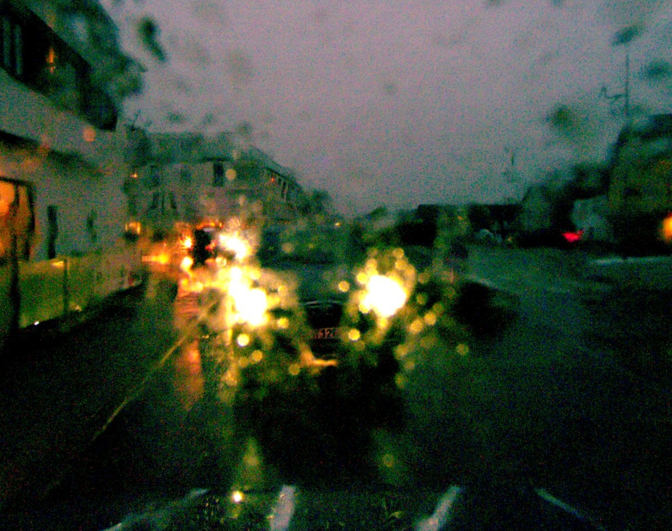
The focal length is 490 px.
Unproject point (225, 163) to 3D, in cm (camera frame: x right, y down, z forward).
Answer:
(-1226, -1112, 5227)

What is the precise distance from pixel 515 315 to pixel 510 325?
1.66 feet

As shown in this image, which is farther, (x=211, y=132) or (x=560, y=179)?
(x=560, y=179)

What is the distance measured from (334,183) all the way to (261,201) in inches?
1918

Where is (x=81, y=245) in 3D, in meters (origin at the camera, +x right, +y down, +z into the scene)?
(-7.12, -0.56, 13.07)

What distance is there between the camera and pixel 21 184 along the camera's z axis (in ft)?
32.0

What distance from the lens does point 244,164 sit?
53537mm

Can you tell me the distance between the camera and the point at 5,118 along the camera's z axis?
9.03m

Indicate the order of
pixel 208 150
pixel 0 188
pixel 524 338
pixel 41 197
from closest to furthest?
pixel 524 338
pixel 0 188
pixel 41 197
pixel 208 150

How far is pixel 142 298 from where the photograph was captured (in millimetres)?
10839

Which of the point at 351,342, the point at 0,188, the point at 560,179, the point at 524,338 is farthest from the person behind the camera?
the point at 560,179

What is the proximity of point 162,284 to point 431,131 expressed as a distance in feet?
32.0

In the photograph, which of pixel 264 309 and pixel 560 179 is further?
pixel 560 179

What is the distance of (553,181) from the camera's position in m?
76.6

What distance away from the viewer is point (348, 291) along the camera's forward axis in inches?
203

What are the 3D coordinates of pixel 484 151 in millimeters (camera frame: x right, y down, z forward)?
(2494, -1961, 8641)

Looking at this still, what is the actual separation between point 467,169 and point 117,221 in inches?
486

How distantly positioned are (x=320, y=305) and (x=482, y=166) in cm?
521

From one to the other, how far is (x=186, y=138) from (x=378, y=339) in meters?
54.0

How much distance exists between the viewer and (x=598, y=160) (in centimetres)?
6025

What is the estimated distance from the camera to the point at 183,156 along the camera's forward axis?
173 ft

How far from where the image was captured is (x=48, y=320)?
6398 millimetres

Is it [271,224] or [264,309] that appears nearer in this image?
[264,309]
